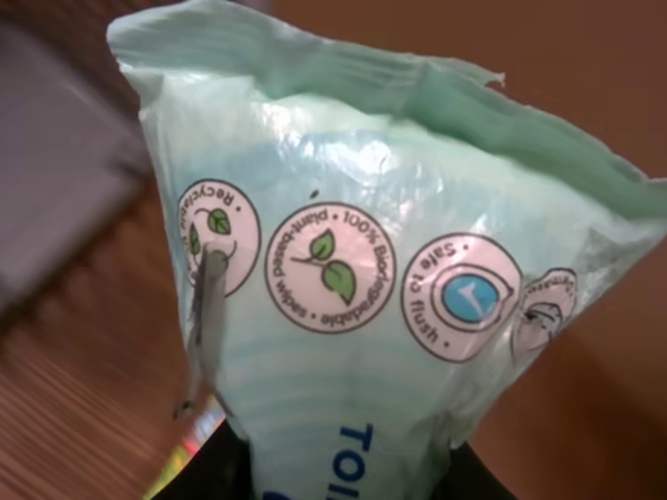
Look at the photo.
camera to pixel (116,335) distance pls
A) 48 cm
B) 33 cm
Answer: A
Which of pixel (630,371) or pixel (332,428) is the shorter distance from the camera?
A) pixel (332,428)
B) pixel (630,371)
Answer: A
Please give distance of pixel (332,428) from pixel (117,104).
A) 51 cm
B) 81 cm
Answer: A
